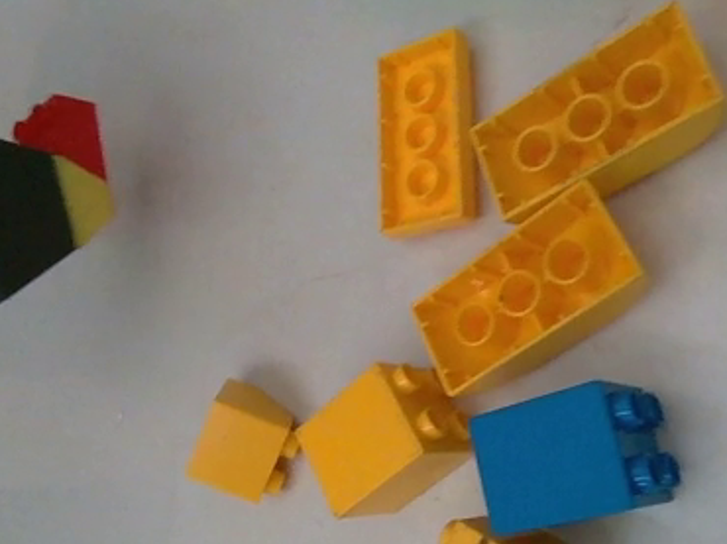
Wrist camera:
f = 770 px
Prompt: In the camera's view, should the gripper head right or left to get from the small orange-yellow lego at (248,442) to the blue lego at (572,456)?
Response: Right.

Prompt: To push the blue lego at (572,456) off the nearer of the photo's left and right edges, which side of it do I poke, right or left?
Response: Left.

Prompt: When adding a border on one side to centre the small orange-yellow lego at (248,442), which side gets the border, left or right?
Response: Left.

